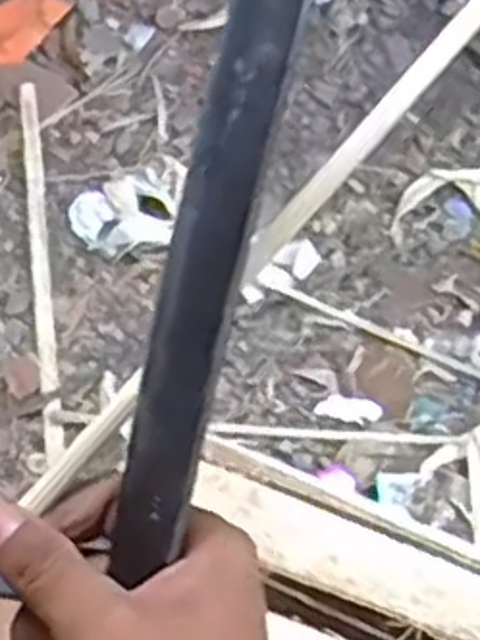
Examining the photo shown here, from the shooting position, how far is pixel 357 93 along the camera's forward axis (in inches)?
71.73

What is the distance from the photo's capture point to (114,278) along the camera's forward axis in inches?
62.59

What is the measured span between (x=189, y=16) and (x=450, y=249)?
25.08 inches

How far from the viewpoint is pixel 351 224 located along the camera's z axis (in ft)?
5.498

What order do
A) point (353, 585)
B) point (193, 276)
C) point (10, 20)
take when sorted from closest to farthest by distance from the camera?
point (193, 276) → point (353, 585) → point (10, 20)

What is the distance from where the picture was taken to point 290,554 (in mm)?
911

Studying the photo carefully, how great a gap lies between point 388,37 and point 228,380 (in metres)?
0.722

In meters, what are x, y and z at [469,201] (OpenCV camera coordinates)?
(0.348, -0.180, 1.719)

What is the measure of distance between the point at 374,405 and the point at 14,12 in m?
0.955

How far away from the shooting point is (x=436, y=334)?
1.563 metres

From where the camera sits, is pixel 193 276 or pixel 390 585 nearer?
pixel 193 276

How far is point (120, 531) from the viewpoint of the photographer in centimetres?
33.9

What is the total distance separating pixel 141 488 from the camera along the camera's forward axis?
33.3 centimetres

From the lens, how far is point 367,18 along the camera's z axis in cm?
189.7

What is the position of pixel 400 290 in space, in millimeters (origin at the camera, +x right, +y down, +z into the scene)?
(227, -43, 1608)

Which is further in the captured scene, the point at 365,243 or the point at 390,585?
the point at 365,243

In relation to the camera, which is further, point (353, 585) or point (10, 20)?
point (10, 20)

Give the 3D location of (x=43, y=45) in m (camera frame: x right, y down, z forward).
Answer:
(-0.331, -0.461, 1.866)

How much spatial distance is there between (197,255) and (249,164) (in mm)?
32

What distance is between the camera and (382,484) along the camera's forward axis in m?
1.414

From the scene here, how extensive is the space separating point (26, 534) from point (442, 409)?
3.968 ft

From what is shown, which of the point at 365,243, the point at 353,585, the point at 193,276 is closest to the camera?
the point at 193,276

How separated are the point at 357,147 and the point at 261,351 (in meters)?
1.159
